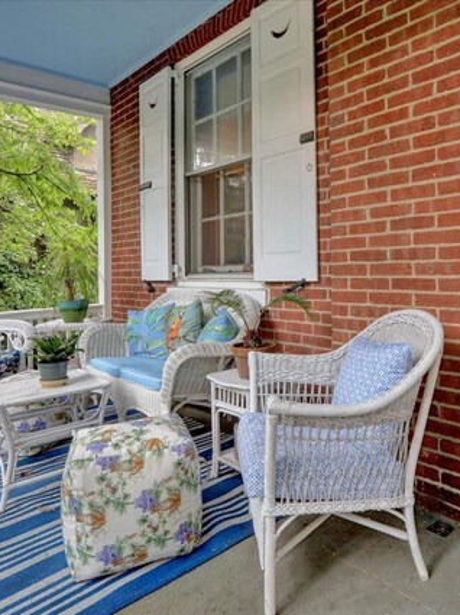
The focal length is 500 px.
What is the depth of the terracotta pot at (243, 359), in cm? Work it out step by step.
Endpoints: (231, 347), (274, 347)
True span ~ 21.9 cm
Apparent span = 274 - 231 = 43 px
Depth = focal length * true span / apparent span = 500 * 21.9 / 43 = 254.7 cm
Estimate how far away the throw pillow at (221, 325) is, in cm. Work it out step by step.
Endpoints: (201, 330), (240, 330)
True span ~ 24.1 cm
Apparent span = 240 - 201 = 39 px
Depth = focal length * true span / apparent span = 500 * 24.1 / 39 = 309.0 cm
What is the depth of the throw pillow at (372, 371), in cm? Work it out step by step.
Endpoints: (340, 367), (412, 367)
True span ~ 27.8 cm
Apparent span = 412 - 340 = 72 px
Depth = focal length * true span / apparent span = 500 * 27.8 / 72 = 193.1 cm
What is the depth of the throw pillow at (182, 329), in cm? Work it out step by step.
Endpoints: (182, 305), (171, 352)
True span ~ 32.6 cm
Apparent span = sqrt((182 - 171)**2 + (352 - 305)**2) = 48 px
Depth = focal length * true span / apparent span = 500 * 32.6 / 48 = 339.6 cm
